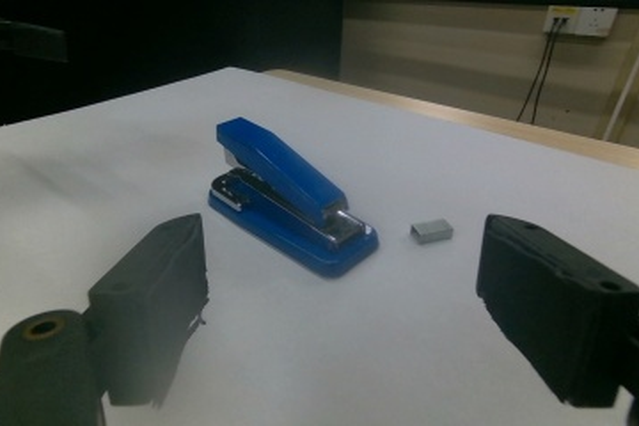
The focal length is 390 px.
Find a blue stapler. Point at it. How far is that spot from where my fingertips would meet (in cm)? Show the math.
Where the fingertips would meet: at (337, 235), depth ≈ 11.2 cm
Blue stapler: at (274, 194), depth ≈ 25.8 cm
Forward = object depth − fingertip depth = 25.8 − 11.2 = 14.6 cm
Right of the fingertips ≈ -3.0 cm
Down from the fingertips ≈ -1.9 cm
Straight-line distance = √(forward² + right² + down²) = √(14.6² + (-3.0)² + (-1.9)²) = 15.0 cm
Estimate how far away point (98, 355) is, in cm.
6.6
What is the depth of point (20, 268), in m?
0.24
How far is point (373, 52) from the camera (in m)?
1.56
